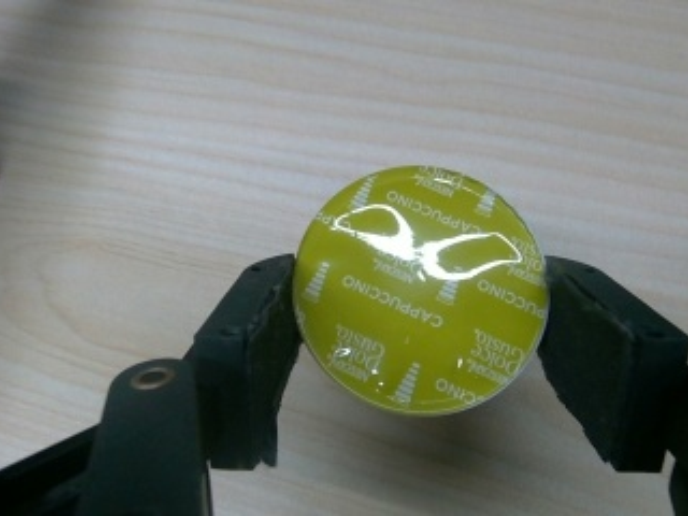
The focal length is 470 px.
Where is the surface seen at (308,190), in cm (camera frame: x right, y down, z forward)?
(-1.2, -2.3, 16.0)

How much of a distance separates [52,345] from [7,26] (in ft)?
0.452

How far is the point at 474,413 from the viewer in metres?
0.130

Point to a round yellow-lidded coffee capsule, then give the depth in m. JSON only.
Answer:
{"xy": [420, 291], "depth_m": 0.087}

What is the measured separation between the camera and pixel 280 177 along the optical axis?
0.163 m

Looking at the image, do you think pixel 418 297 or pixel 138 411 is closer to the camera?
pixel 138 411

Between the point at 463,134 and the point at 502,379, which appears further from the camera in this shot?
the point at 463,134

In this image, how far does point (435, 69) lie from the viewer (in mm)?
171

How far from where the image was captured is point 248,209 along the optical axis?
0.524 ft

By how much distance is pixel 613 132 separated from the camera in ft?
0.507

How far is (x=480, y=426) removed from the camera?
0.129 metres

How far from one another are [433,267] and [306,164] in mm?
88

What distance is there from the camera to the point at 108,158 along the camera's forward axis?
0.567 ft

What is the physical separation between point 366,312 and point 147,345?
0.292ft

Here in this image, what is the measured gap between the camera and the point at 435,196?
90 mm

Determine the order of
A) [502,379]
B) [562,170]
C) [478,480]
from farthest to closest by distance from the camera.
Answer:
[562,170], [478,480], [502,379]

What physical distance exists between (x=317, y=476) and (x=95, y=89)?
162 mm

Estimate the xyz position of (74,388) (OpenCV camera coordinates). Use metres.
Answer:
(-0.081, 0.039, 0.146)
